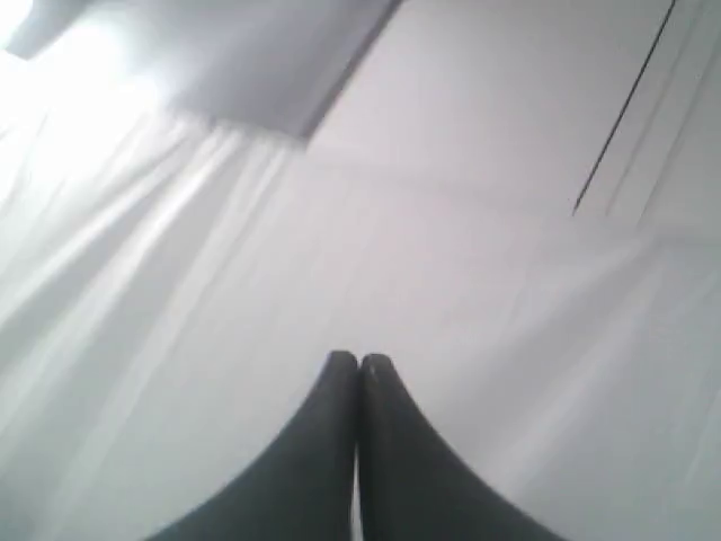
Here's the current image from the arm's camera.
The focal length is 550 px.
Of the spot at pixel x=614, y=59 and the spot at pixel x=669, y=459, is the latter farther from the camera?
No
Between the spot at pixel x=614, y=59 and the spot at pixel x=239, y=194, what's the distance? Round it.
59 centimeters
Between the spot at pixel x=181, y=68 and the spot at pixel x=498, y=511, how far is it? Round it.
108 centimeters
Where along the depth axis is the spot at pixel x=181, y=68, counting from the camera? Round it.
103 centimeters
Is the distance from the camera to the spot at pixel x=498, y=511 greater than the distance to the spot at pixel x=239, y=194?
No
